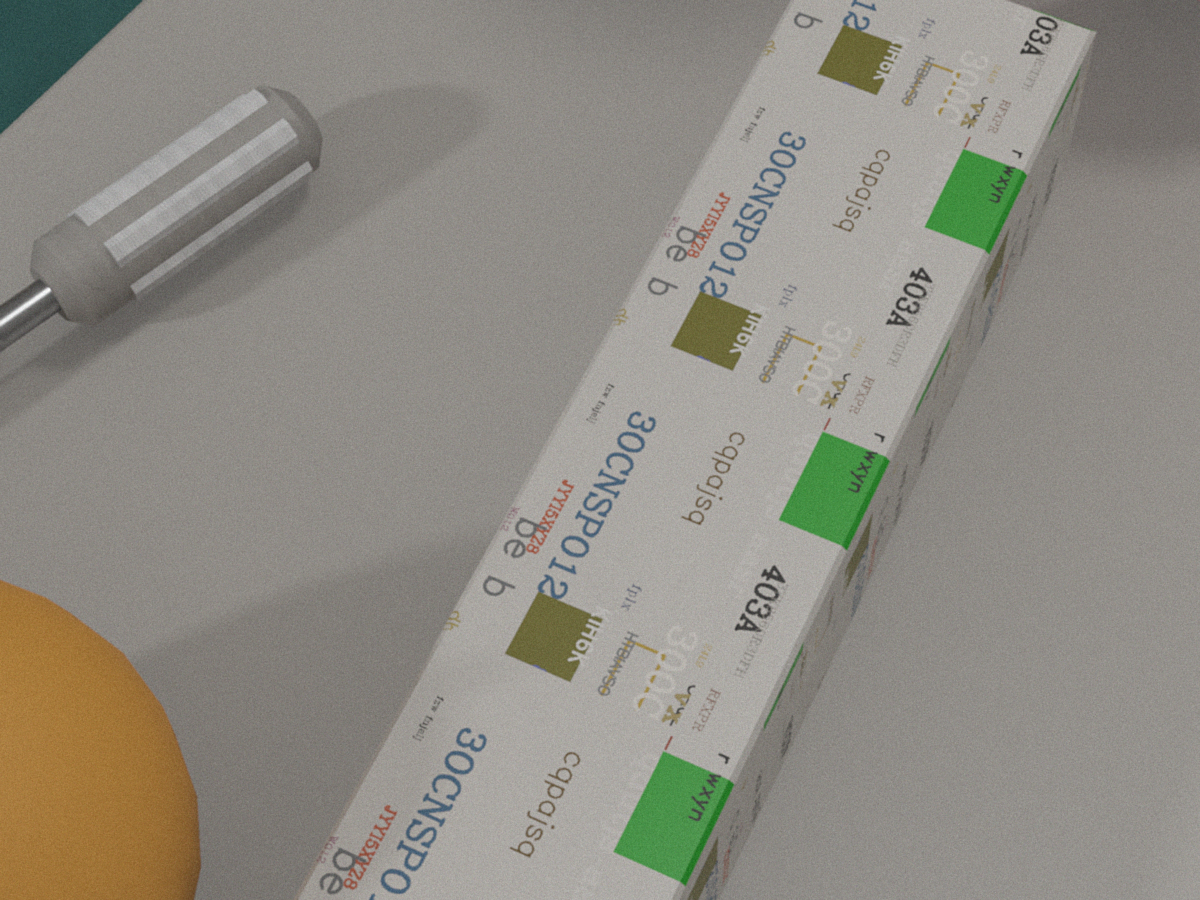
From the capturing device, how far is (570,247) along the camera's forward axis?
0.412m

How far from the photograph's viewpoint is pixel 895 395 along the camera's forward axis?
35.4cm

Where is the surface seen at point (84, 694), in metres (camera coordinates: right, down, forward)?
(-0.063, 0.030, 0.315)

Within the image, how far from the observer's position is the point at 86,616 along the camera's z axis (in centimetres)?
38.3

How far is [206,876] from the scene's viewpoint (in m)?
0.363

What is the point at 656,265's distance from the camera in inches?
14.38

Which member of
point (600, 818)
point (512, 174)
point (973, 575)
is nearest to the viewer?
point (600, 818)

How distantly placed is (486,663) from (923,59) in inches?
4.55

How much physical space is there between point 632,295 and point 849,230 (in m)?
0.033

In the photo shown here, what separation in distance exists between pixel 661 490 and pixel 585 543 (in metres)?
0.013

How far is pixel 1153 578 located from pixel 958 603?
0.029 m

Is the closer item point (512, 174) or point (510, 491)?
point (510, 491)

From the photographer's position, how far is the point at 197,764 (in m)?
0.371

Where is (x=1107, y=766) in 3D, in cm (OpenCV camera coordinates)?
(7.3, 4.5, 36.8)

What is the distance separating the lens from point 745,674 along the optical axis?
1.099 ft

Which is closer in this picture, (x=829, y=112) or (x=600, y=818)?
(x=600, y=818)

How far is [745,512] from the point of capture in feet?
1.136

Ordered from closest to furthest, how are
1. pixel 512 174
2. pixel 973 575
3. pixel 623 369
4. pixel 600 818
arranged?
1. pixel 600 818
2. pixel 623 369
3. pixel 973 575
4. pixel 512 174

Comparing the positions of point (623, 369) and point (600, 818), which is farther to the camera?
point (623, 369)

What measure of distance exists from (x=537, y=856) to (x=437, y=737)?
0.068 ft

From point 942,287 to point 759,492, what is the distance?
0.137 ft

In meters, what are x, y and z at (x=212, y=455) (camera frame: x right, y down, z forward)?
(-0.060, 0.001, 0.396)

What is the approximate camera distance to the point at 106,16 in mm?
1464
